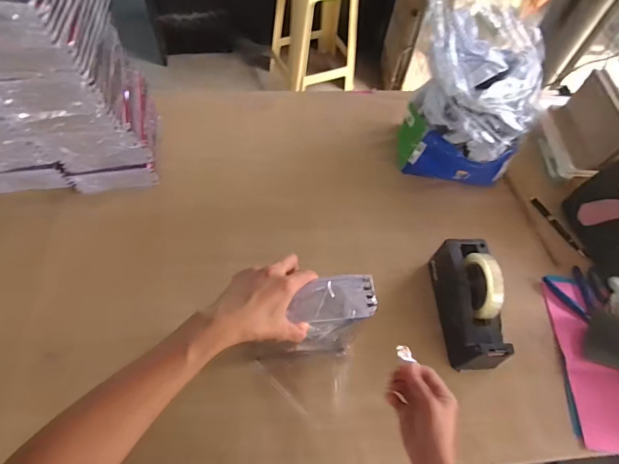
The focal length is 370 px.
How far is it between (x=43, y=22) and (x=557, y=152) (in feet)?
3.177

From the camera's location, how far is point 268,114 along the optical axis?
0.942 meters

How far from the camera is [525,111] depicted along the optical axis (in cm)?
65.0

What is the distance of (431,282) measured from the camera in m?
0.691

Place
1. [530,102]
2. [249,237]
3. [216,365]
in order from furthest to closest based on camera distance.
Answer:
[249,237]
[530,102]
[216,365]

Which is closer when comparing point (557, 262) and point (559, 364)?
point (559, 364)

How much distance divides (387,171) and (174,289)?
0.551 m

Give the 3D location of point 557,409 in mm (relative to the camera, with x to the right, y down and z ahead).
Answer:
(412, 294, 610)

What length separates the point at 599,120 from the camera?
2.601 feet

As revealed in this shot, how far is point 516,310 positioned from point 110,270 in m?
0.751

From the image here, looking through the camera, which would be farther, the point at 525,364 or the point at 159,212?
the point at 159,212

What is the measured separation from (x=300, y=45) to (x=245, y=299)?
2034 mm

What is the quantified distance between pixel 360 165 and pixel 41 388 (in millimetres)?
774

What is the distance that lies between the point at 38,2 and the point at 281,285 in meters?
0.423

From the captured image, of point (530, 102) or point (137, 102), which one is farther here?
point (137, 102)

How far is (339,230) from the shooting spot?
80.6cm

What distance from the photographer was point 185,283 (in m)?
0.735

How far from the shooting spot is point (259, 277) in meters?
0.402

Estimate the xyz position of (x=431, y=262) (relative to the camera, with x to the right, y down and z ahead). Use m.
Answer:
(0.233, 0.058, 0.701)

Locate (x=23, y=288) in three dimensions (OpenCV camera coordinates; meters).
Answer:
(-0.495, 0.098, 0.636)

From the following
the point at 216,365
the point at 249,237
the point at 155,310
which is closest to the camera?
the point at 216,365

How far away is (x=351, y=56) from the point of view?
230.9 centimetres

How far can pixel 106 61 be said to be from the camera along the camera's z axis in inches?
23.43
